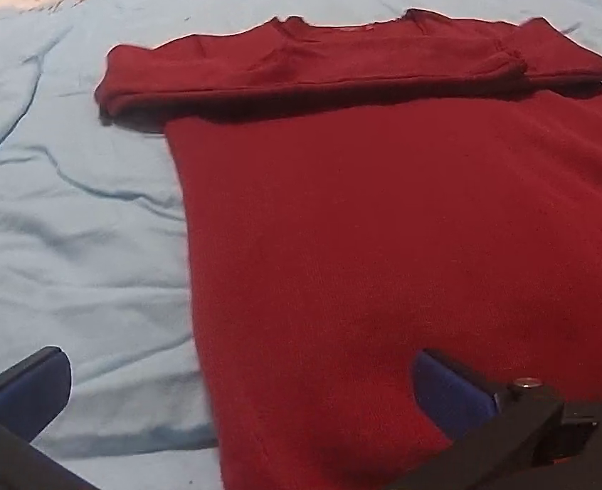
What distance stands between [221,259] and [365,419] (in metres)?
0.10

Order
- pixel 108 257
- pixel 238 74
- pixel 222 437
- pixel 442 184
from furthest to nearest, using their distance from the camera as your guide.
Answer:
pixel 238 74 > pixel 442 184 > pixel 108 257 > pixel 222 437

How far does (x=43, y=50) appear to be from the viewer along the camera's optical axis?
0.60 m

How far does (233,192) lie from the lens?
0.918ft

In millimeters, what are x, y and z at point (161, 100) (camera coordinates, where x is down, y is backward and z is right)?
(-117, -407, -112)

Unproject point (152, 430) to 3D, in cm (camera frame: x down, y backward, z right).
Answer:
(6.7, -17.7, -5.2)

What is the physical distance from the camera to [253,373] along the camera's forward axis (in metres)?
0.19

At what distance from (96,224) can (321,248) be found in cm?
11.5

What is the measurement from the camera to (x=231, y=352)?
19.6 cm

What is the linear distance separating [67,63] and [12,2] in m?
0.84

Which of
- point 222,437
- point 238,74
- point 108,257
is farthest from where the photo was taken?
point 238,74

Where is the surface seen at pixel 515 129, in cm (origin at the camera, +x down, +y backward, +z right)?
(-8.0, -35.1, 15.4)

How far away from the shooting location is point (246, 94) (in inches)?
15.73

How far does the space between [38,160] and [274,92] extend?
18.8 cm

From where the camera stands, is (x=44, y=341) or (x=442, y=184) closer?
(x=44, y=341)

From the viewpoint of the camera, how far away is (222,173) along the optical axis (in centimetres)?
29.5

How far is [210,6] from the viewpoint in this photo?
30.54 inches

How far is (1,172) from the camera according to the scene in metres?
0.32

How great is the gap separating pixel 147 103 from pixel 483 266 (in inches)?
11.82

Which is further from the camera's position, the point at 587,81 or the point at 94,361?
the point at 587,81

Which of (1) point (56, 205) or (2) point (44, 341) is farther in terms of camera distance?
(1) point (56, 205)

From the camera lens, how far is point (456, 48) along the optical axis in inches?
18.91

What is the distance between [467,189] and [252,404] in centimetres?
17.8
